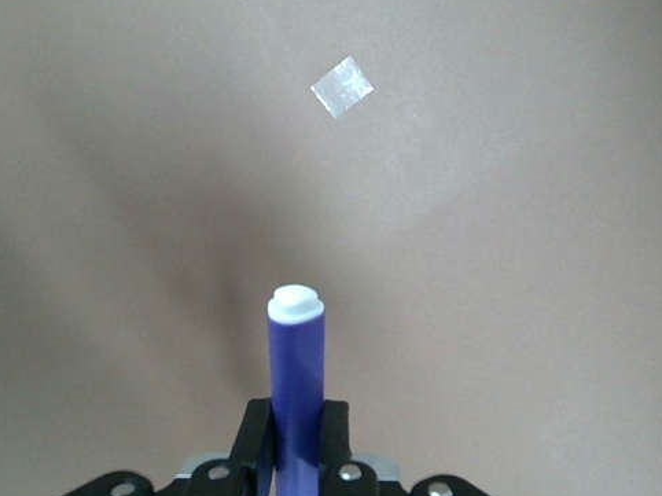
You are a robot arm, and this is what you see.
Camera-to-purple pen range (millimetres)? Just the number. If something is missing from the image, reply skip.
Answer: 147
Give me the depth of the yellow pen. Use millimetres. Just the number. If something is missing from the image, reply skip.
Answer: skip
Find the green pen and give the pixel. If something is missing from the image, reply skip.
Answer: skip
